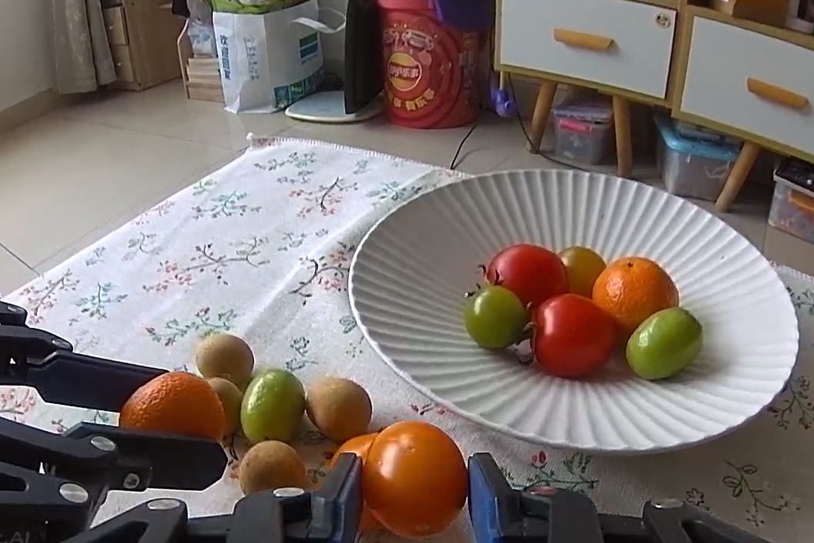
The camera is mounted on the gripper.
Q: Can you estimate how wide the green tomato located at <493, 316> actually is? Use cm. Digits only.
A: 2.8
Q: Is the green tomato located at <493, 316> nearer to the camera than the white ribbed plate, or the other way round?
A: green tomato
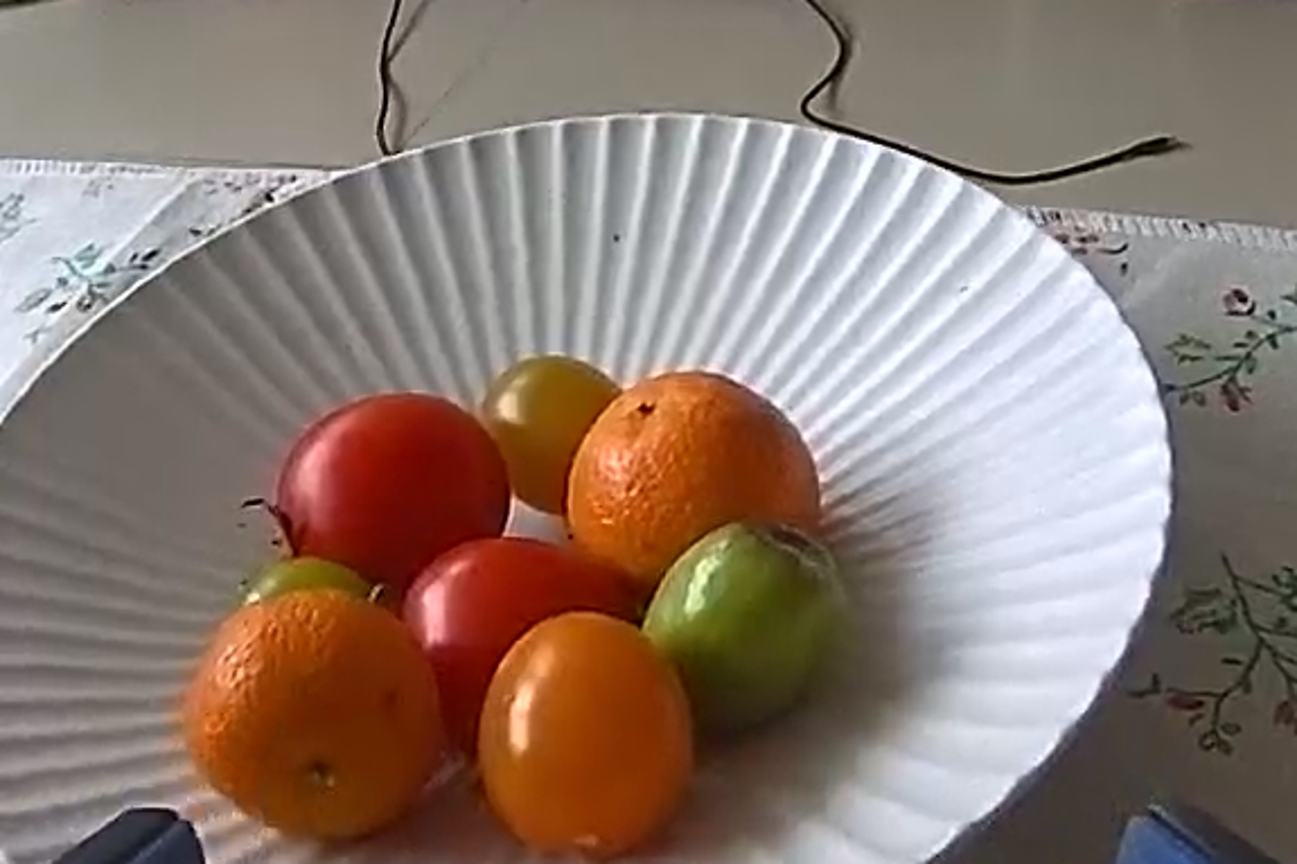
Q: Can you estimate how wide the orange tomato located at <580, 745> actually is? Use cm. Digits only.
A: 2.9
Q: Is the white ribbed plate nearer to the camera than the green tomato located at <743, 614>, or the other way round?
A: green tomato
